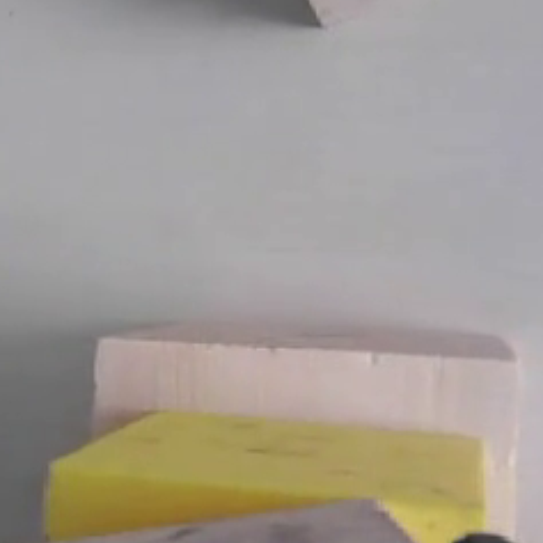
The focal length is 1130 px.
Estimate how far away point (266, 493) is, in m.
0.15
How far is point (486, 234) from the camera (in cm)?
27.8
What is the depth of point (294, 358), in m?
0.21
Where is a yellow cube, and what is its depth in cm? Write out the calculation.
Pixel: (175, 468)
Endpoints: (50, 471), (482, 499)
Span in pixels = √((482 − 50)² + (499 − 471)²) = 433 px
Real span ≈ 6.0 cm
Depth = focal length × real span ÷ span in pixels = 1130 × 6.0 ÷ 433 = 15.7 cm
